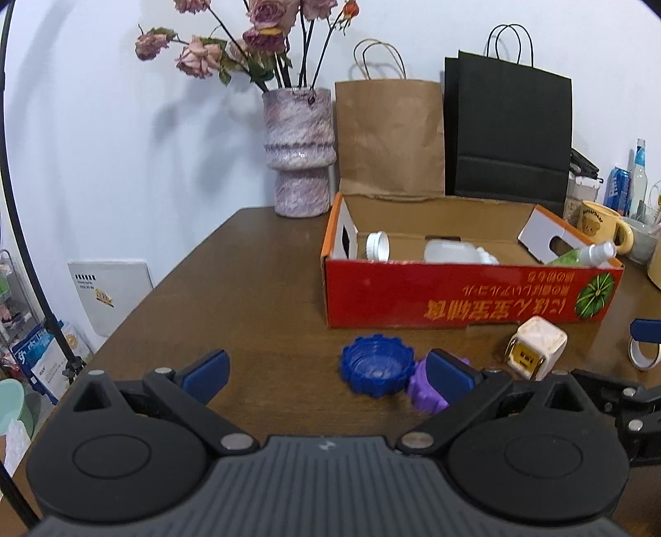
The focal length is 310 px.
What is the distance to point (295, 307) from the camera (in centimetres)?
31.8

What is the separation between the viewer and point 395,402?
0.20 m

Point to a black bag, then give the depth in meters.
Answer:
[512, 132], 0.447 meters

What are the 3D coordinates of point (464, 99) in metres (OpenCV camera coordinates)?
(0.238, -0.309, 0.438)

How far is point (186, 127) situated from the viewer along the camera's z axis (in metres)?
0.61

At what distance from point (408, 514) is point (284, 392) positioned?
7.54 inches

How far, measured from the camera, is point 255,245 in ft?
1.53

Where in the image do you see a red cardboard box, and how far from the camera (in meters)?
[471,295], 0.249 meters

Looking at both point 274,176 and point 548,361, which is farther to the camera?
point 274,176

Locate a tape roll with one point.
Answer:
[641,359]

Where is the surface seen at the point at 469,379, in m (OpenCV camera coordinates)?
(0.050, 0.037, 0.097)

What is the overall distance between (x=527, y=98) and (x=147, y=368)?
2.275ft

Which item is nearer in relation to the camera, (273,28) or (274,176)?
(273,28)

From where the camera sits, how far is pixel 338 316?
27.4cm

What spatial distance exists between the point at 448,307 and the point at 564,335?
111mm

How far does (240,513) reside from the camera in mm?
38

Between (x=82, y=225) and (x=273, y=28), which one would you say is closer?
(x=273, y=28)

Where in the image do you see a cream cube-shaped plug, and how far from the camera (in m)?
[535,347], 0.195 m

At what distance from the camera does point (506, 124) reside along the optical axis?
443 mm

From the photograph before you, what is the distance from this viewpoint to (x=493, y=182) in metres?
0.49

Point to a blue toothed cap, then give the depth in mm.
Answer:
[377, 366], 217 mm

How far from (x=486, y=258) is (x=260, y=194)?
51.0 centimetres

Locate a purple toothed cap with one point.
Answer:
(426, 388)
